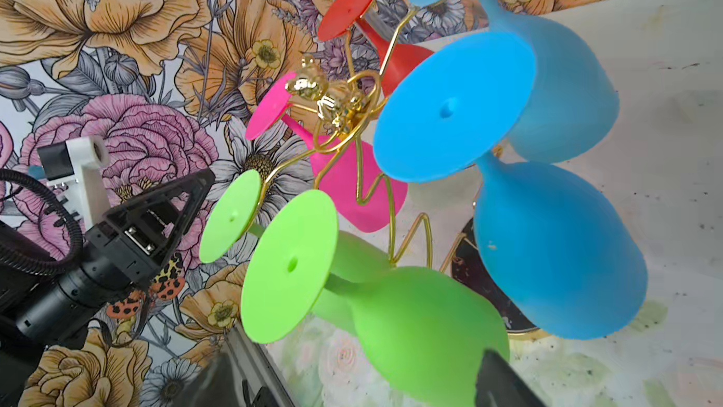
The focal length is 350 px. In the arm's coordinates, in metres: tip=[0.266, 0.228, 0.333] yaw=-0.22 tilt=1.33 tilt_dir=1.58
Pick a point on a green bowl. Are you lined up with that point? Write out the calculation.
Green bowl: pixel (416, 338)
Going straight down, the gripper lands: below the image
Gap right in the image ~ -0.047 m
Gap up in the image ~ 0.048 m
Image right, in the arm's axes = (cos(yaw), sin(yaw)) = (cos(-0.22), sin(-0.22)) = (0.976, -0.218)
Image up, in the arm's axes = (-sin(yaw), cos(yaw)) = (0.218, 0.976)
Move = gap right * image right + gap up * image up = -0.047 * (0.976, -0.218) + 0.048 * (0.218, 0.976) = (-0.035, 0.057) m
Goal = tip + move = (0.266, 0.228) + (-0.035, 0.057) = (0.231, 0.285) m
Distance to move = sqrt((-0.035)**2 + 0.057**2) = 0.067 m
Lined up (within 0.02 m)? 0.067 >= 0.02, so no
